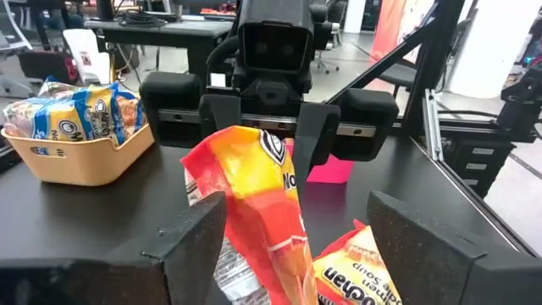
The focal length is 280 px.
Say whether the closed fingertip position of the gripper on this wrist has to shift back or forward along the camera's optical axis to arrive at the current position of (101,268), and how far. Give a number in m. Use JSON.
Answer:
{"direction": "back", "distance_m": 0.070}

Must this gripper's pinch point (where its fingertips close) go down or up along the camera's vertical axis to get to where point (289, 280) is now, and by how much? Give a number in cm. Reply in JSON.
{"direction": "down", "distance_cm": 3.2}

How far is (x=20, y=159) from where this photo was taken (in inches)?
17.27

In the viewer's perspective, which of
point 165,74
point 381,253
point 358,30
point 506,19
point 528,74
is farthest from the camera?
point 358,30

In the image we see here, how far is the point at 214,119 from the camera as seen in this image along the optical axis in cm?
18.6

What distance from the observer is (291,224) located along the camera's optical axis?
0.382 feet

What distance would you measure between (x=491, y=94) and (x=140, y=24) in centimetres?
458.2

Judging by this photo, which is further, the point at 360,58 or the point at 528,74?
the point at 360,58

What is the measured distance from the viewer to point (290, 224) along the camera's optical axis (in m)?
0.116

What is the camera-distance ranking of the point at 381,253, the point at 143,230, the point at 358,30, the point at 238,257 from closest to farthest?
the point at 381,253 → the point at 238,257 → the point at 143,230 → the point at 358,30

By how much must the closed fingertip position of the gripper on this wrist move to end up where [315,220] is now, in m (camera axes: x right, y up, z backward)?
(0.044, -0.066, -0.246)

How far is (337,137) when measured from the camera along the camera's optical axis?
0.756 feet

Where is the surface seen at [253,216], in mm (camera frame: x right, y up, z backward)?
(-8, -25, -111)

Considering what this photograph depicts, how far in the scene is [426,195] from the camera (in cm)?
41.9

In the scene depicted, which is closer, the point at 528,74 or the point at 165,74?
the point at 165,74

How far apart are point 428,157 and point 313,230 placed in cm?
32.5

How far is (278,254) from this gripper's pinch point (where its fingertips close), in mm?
23

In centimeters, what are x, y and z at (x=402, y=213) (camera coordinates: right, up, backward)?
(4.0, -1.8, -8.4)

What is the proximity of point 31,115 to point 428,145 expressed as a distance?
63.7 cm

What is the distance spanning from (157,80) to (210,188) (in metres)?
0.112

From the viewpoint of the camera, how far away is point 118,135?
420 millimetres

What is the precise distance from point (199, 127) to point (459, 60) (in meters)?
4.784

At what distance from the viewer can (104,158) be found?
36.7cm

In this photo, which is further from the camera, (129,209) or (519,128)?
(519,128)

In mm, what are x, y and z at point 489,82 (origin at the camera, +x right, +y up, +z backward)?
(3007, 1008, -3768)

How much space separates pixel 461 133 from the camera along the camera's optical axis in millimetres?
606

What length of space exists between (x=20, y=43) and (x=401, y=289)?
409.8 cm
